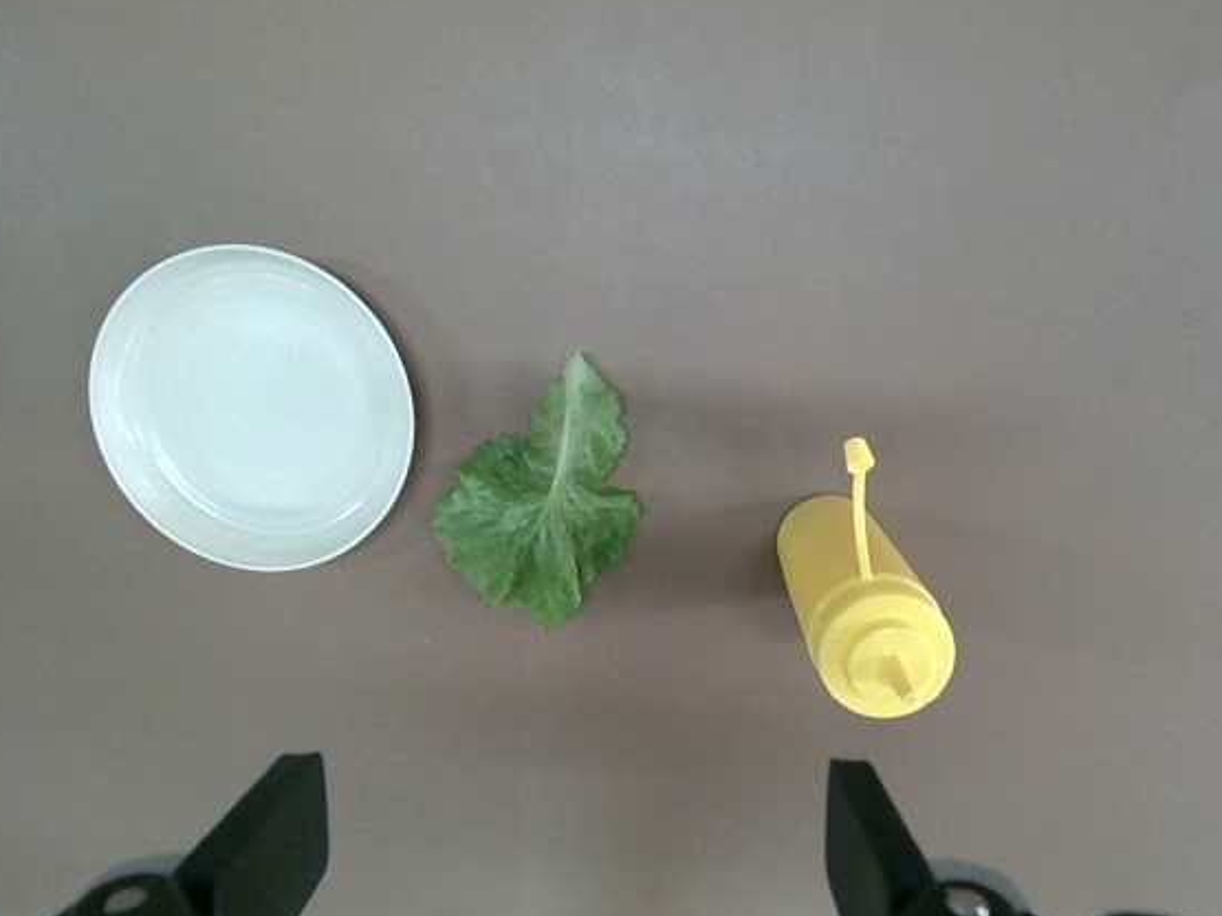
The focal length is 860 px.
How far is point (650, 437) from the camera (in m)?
0.529
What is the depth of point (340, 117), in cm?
48.8
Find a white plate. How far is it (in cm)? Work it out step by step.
Pixel: (252, 410)
Edge pixels: (129, 286), (372, 529)
Span in pixels = sqrt((372 - 129)**2 + (529 - 286)**2) = 344 px
True span ~ 20.0 cm
Distance from the camera = focal length * true span / span in pixels = 860 * 20.0 / 344 = 50.0 cm
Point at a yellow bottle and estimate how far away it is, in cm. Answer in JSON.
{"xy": [879, 633], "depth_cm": 37.1}
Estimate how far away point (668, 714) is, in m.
0.574
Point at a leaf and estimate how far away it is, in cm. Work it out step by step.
Pixel: (531, 522)
Edge pixels: (471, 585), (623, 433)
Span in pixels = sqrt((623 - 471)**2 + (585 - 433)**2) = 215 px
True span ~ 13.9 cm
Distance from the camera = focal length * true span / span in pixels = 860 * 13.9 / 215 = 55.6 cm
